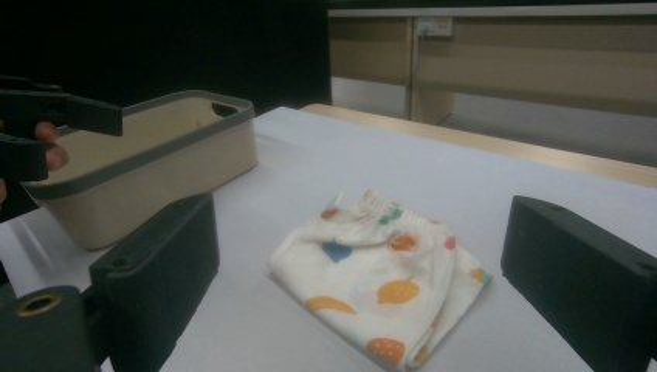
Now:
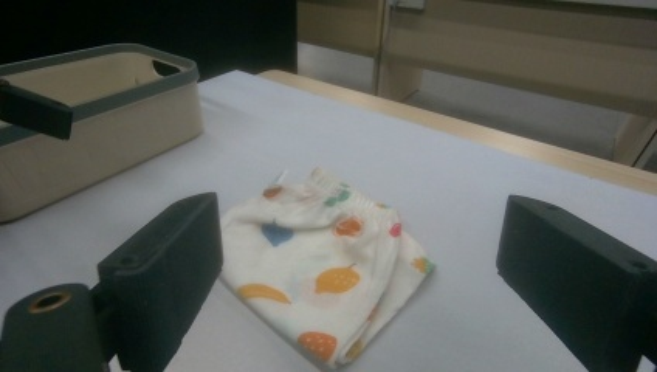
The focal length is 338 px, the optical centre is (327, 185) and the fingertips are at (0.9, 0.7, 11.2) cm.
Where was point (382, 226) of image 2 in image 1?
[436, 240]
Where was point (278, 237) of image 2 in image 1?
[338, 254]
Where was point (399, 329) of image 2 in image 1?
[462, 335]
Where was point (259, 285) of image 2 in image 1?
[325, 298]
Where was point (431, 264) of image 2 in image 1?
[488, 274]
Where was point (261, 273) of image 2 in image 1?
[325, 287]
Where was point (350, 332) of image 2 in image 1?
[416, 338]
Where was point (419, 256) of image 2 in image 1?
[475, 267]
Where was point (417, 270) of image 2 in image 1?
[475, 280]
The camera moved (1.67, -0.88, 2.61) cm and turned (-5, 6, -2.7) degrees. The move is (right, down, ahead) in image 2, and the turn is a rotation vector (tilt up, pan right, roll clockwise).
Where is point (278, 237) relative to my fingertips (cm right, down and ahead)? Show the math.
In image 1: (338, 254)
Lens distortion: small
Without the rotation = (338, 254) rotated by (5, -6, 2.7) degrees = (300, 223)
Parallax in x = 300 - 278 = 22 px
Pixels from centre = 300 - 327 = -27 px
Depth = (focal length * move right - pixels from centre * move ahead) / parallax = (338 * 1.67 - (-27) * 2.61) / 22 = (564.46 - (-70.47)) / 22 = 634.93 / 22 = 28.9 cm
Right of the camera = (x - centre x) * depth / focal length = (278 - 327) * 28.9 / 338 = -4.2 cm
Down from the camera = (y - centre y) * depth / focal length = (237 - 185) * 28.9 / 338 = 4.4 cm
Offset = (right, down, depth) - fingertips = (-4.2, 4.4, 28.9) - (0.9, 0.7, 11.2) = (-5.1, 3.7, 17.7) cm
If I closed now, would that point be between the fingertips? no
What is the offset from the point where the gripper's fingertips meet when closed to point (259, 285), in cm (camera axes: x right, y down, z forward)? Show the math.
In image 1: (325, 298)
Lens distortion: small
Without the rotation = (325, 298) rotated by (5, -6, 2.7) degrees = (285, 266)
Parallax in x = 285 - 259 = 26 px
Pixels from centre = 285 - 327 = -42 px
Depth = (focal length * move right - pixels from centre * move ahead) / parallax = (338 * 1.67 - (-42) * 2.61) / 26 = (564.46 - (-109.62)) / 26 = 674.08 / 26 = 25.9 cm
Right of the camera = (x - centre x) * depth / focal length = (259 - 327) * 25.9 / 338 = -5.2 cm
Down from the camera = (y - centre y) * depth / focal length = (285 - 185) * 25.9 / 338 = 7.7 cm
Offset = (right, down, depth) - fingertips = (-5.2, 7.7, 25.9) - (0.9, 0.7, 11.2) = (-6.1, 7.0, 14.7) cm
If I closed now, would that point be between the fingertips? no
